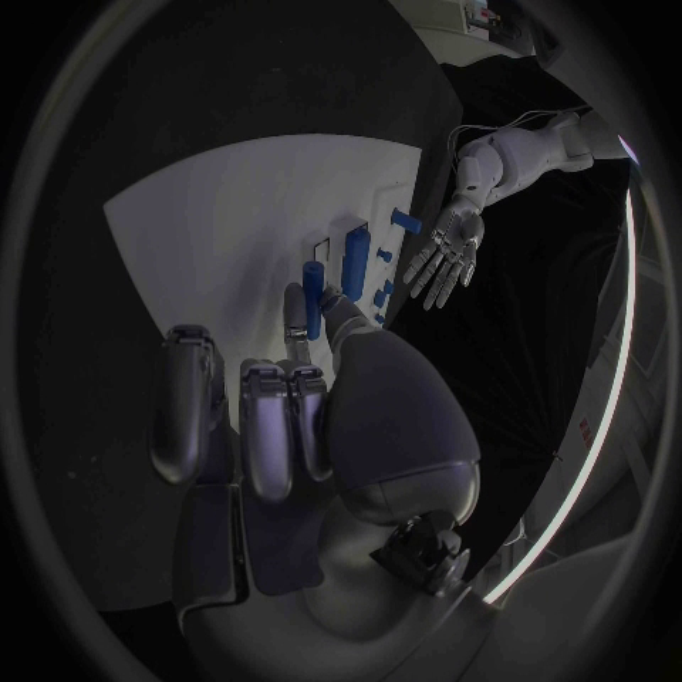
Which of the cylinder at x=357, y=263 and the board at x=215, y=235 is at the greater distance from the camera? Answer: The cylinder.
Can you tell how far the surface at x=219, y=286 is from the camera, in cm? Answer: About 10.4 cm.
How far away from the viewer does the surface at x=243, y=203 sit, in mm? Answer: About 94 mm.
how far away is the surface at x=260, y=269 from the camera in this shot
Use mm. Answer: About 126 mm.
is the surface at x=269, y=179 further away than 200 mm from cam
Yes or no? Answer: No.
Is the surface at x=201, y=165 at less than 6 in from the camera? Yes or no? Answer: Yes.
